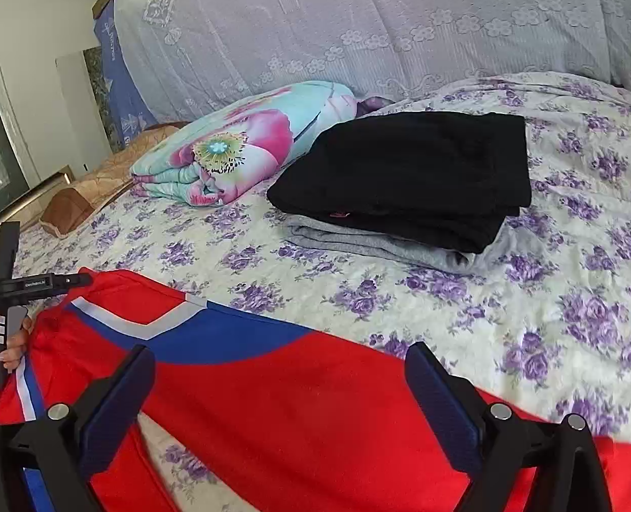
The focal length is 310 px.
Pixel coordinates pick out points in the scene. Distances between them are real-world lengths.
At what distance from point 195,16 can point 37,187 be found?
1.278 metres

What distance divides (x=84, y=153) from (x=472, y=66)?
6.108 feet

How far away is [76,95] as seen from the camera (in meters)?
1.207

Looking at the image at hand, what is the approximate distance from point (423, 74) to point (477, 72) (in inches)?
4.88

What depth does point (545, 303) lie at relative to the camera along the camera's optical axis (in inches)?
8.46

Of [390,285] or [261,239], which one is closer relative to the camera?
[390,285]

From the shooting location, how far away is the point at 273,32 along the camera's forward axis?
0.639 metres

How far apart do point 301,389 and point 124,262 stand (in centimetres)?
36.2

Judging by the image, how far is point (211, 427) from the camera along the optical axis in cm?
18.9

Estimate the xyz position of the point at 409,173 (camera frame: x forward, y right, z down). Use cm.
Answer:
(29.3, 9.4, -8.1)

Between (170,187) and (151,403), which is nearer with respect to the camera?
(151,403)

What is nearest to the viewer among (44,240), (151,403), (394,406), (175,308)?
(394,406)

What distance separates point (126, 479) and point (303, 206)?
31.7 cm

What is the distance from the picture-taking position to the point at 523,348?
192 millimetres

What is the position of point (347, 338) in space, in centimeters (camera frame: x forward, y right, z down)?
(24.1, 2.6, 6.5)

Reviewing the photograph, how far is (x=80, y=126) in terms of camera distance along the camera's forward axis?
129.4 centimetres

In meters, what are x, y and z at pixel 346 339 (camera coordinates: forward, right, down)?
(0.240, 0.025, 0.065)

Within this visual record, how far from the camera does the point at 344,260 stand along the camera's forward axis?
0.323 metres

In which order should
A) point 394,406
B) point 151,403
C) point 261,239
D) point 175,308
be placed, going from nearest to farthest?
1. point 394,406
2. point 151,403
3. point 175,308
4. point 261,239

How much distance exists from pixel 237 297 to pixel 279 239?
103 millimetres

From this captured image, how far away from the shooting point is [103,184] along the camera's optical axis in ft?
2.282

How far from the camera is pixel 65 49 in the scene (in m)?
1.025

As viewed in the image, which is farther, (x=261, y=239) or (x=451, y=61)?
(x=451, y=61)
